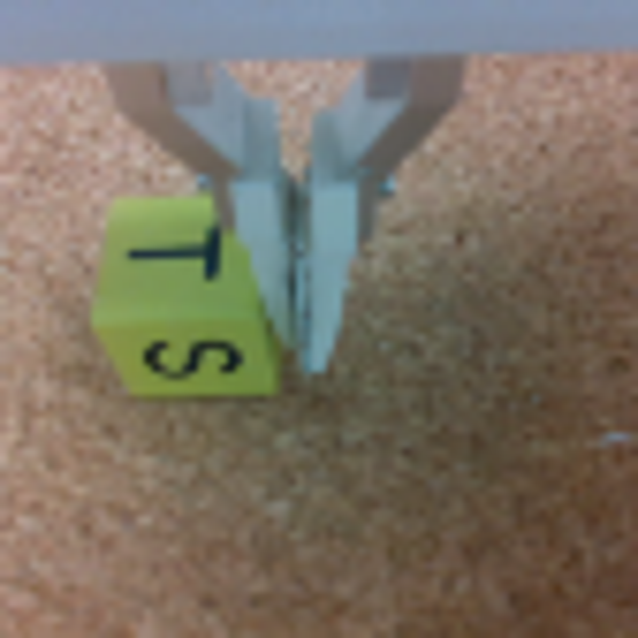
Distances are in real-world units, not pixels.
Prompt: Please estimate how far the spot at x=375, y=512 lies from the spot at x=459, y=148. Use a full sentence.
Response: Going straight from the spot at x=375, y=512 to the spot at x=459, y=148 covers 11.0 centimeters.

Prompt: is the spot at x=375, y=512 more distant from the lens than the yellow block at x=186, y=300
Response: No

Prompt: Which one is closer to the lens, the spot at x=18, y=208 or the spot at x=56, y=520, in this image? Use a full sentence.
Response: Between the spot at x=18, y=208 and the spot at x=56, y=520, the one closer to the camera is the spot at x=56, y=520.

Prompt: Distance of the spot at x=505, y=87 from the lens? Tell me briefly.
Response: The camera depth at the spot at x=505, y=87 is 24.0 centimeters.

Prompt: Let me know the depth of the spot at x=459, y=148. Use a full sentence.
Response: Looking through the camera, the spot at x=459, y=148 is about 22.9 centimeters away.

